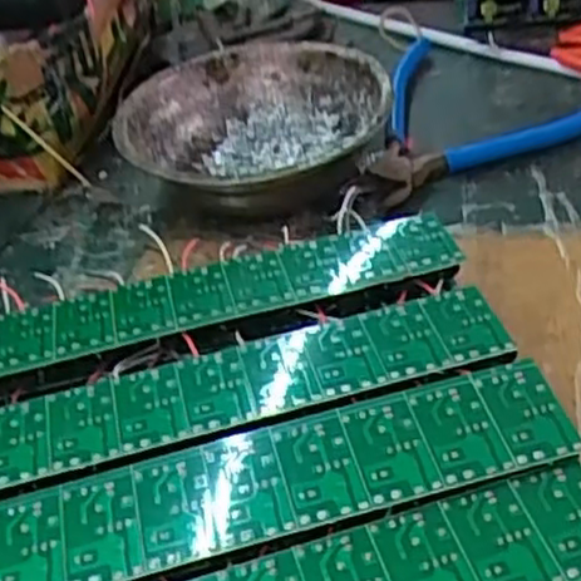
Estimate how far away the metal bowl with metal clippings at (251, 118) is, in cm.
42.7
